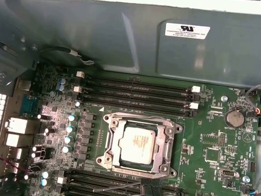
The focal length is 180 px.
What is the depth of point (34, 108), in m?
0.245
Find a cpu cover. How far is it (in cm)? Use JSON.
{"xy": [168, 142], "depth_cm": 22.1}
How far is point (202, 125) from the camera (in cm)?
22.6
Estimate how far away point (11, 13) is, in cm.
14.3
